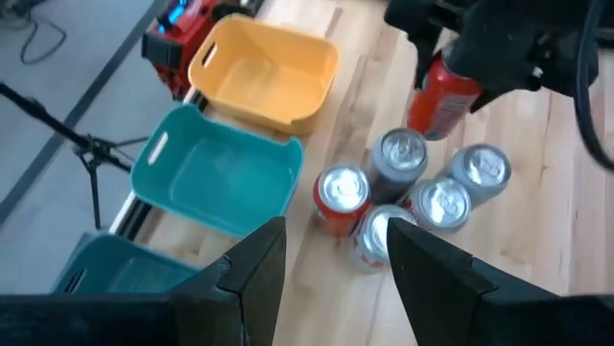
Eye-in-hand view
### Could you estimate how far the teal bin seen at 216,173 is from the camera?
0.471m.

### Which one, up or down in the camera frame, makes the tool point straight at the red can seen at 451,91?
Up.

### Along the approach vector, what's the offset from the TCP to the soda can seen at 342,190?
0.212m.

### What is the remaining forward travel for the fingers to reach the red can seen at 451,91?
0.224m.

### From the wrist camera, does the soda can seen at 342,190 show up left or right of the gripper?
Right.

